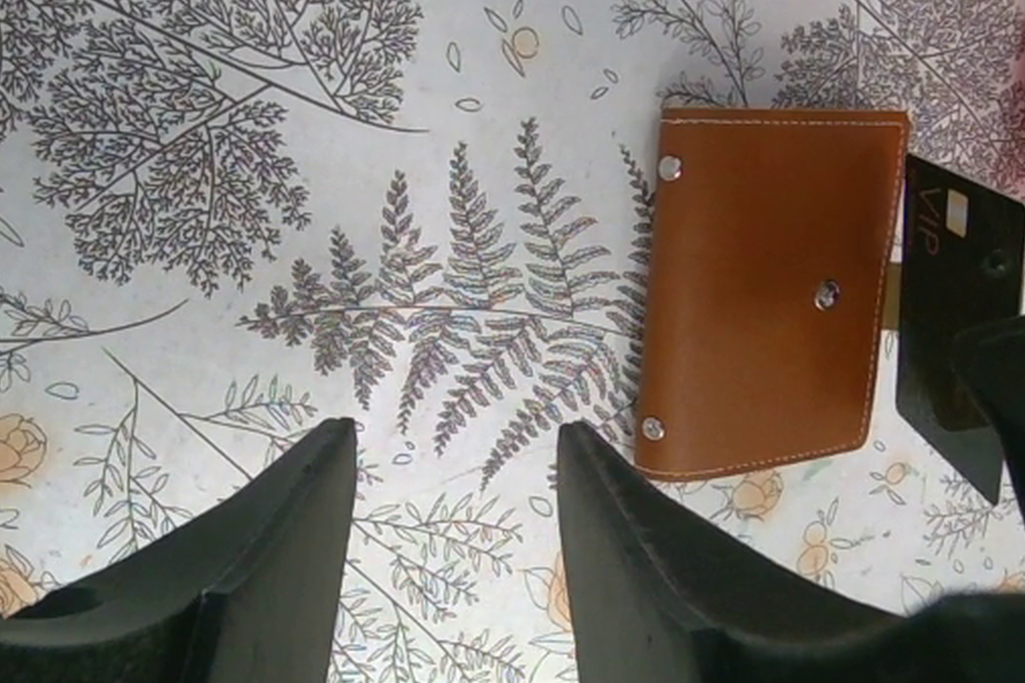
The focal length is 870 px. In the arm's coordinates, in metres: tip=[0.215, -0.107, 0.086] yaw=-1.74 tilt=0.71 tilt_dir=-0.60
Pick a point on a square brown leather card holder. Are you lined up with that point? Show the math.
Square brown leather card holder: at (778, 179)
Spot straight below the gripper: (354, 332)
Offset right in the image ≈ 0.114 m
Offset up in the image ≈ 0.038 m
Image right, in the arm's axes = (cos(yaw), sin(yaw)) = (cos(-1.74), sin(-1.74)) = (-0.168, -0.986)
Image up, in the arm's axes = (-sin(yaw), cos(yaw)) = (0.986, -0.168)
Move = offset right · image right + offset up · image up = 0.114 · (-0.168, -0.986) + 0.038 · (0.986, -0.168) = (0.018, -0.119) m
Target = tip + move = (0.215, -0.107) + (0.018, -0.119) = (0.233, -0.226) m
Length of the move = √(0.018² + (-0.119)²) = 0.120 m
Lined up (within 0.02 m)? 0.120 ≥ 0.02, so no
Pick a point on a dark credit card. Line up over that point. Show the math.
Dark credit card: at (963, 223)
Spot straight below the gripper: (354, 332)
Offset right in the image ≈ 0.148 m
Offset up in the image ≈ 0.028 m
Image right, in the arm's axes = (cos(yaw), sin(yaw)) = (cos(-1.74), sin(-1.74)) = (-0.168, -0.986)
Image up, in the arm's axes = (-sin(yaw), cos(yaw)) = (0.986, -0.168)
Move = offset right · image right + offset up · image up = 0.148 · (-0.168, -0.986) + 0.028 · (0.986, -0.168) = (0.003, -0.151) m
Target = tip + move = (0.215, -0.107) + (0.003, -0.151) = (0.218, -0.258) m
Length of the move = √(0.003² + (-0.151)²) = 0.151 m
Lined up already (within 0.02 m)? 0.151 ≥ 0.02, so no
